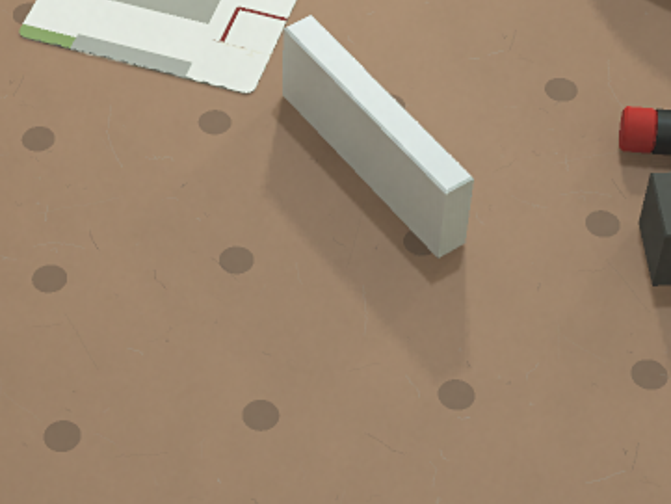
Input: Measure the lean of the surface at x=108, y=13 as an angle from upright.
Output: Around 90°.
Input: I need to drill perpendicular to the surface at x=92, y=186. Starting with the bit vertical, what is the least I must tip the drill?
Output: Around 0°.
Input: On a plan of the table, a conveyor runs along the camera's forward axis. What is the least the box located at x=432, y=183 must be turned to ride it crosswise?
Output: Around 54°.
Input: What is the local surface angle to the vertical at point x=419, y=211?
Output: Around 0°.
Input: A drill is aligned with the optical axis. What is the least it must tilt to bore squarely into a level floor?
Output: Around 38°.
